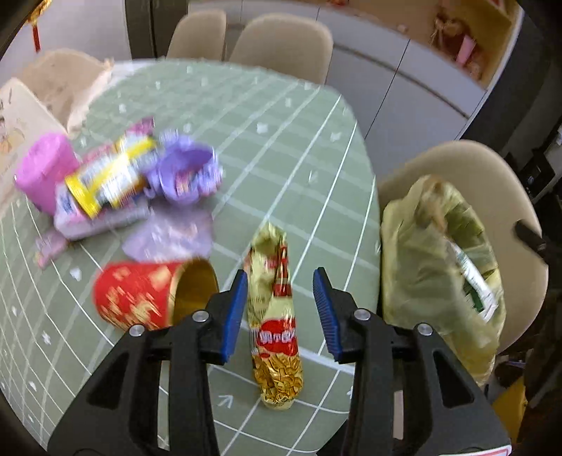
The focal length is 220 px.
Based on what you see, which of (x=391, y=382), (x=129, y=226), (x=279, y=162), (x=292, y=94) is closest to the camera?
(x=391, y=382)

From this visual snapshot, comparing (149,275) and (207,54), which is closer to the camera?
(149,275)

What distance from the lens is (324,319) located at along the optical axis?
0.09 meters

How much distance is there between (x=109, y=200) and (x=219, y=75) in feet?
1.21

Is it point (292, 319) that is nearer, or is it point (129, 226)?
point (292, 319)

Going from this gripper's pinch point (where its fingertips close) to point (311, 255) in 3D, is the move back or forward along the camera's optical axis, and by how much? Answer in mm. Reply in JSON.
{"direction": "forward", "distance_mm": 67}

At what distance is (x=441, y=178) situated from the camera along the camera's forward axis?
0.945 ft

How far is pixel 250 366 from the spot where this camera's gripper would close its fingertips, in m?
0.08

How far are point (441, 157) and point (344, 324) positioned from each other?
1.198 ft

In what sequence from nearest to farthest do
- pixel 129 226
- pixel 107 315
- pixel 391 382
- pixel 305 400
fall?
pixel 391 382 < pixel 107 315 < pixel 305 400 < pixel 129 226

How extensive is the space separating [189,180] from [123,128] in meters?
0.22

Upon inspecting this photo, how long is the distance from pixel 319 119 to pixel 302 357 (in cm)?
32.4

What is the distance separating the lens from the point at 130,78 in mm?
367

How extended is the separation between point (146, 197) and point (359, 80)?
1.03m

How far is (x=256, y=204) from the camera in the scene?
217mm

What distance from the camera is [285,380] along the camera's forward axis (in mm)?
112

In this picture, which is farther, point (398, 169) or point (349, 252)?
point (398, 169)

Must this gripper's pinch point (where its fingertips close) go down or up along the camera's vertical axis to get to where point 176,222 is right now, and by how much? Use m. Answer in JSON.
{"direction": "up", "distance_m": 0.037}

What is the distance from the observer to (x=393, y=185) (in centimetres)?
37.2

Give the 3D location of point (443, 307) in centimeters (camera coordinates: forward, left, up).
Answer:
(13.2, -13.9, -7.0)

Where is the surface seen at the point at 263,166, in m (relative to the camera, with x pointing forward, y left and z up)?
(0.245, 0.018, 0.068)

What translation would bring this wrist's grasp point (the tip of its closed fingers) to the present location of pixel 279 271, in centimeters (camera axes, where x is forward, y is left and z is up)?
(1.6, 0.0, 0.2)

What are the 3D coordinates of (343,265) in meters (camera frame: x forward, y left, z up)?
(0.196, -0.062, -0.040)

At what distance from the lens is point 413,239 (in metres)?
0.18

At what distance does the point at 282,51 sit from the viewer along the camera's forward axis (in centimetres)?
60.7

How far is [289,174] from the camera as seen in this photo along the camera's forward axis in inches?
9.57

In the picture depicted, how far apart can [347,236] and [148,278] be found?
0.18m
